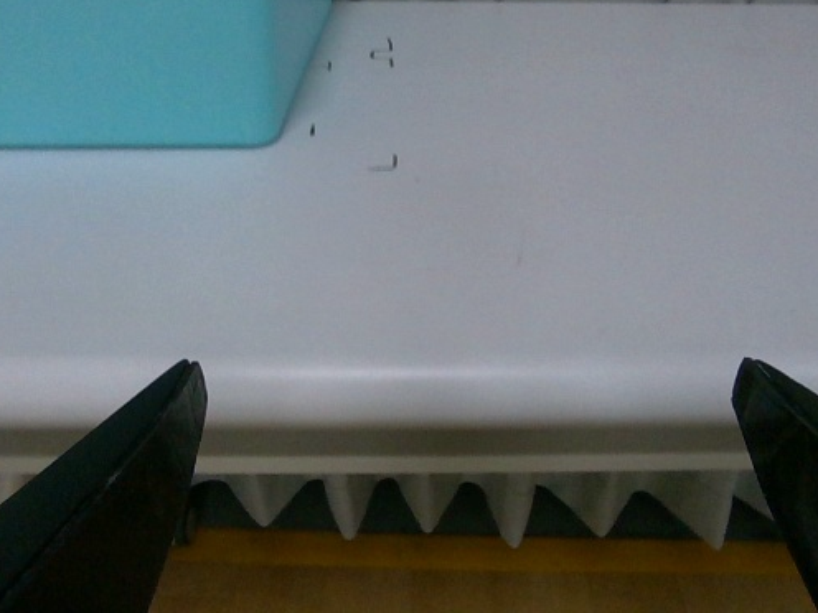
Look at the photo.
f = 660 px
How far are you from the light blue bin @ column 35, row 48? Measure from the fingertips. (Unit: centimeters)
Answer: 32.9 centimeters in a straight line.
